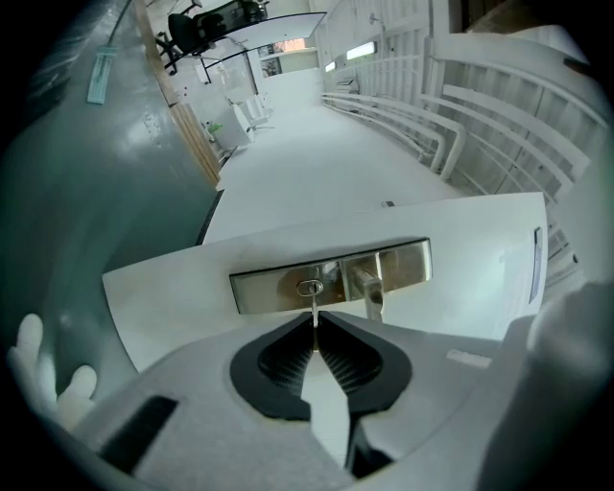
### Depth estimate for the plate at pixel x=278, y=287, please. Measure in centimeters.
20.1 centimeters

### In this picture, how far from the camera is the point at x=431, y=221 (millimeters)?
201 millimeters

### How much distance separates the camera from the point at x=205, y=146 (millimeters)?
1339 millimeters

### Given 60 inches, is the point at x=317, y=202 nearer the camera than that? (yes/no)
yes

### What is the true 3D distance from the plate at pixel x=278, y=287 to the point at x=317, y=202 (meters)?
0.971 meters

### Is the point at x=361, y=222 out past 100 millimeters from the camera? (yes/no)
yes

